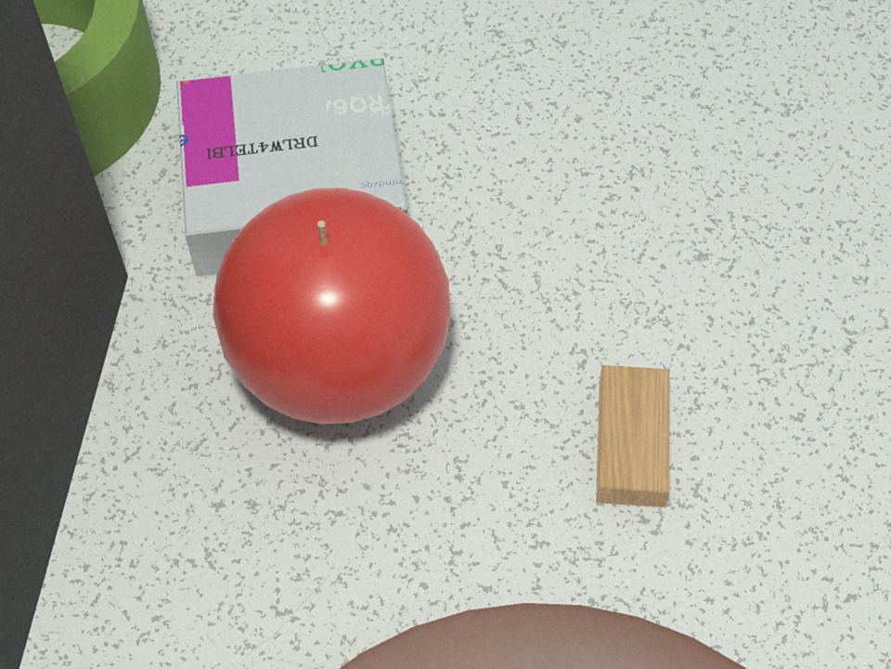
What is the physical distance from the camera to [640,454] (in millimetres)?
499

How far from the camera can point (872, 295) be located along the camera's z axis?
1.792 feet

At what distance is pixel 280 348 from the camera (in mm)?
467

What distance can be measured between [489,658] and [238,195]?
0.632 ft

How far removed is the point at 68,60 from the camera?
1.796 feet

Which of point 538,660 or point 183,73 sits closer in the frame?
point 538,660

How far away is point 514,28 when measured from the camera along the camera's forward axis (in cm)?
61.9

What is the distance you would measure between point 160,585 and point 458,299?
150 mm

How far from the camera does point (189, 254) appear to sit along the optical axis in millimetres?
559

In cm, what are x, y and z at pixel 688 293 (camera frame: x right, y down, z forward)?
(9.0, -1.5, 54.8)

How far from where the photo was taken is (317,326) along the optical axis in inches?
18.24

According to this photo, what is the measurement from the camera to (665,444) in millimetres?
501

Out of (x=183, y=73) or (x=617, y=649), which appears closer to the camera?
(x=617, y=649)

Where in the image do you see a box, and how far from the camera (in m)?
(280, 145), 0.551 m

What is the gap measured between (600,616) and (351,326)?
0.121 meters

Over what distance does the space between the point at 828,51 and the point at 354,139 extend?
20.6 centimetres

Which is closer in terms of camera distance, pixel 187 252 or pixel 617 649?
pixel 617 649

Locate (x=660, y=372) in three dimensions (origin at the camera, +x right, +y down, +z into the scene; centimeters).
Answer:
(7.5, 1.3, 51.6)
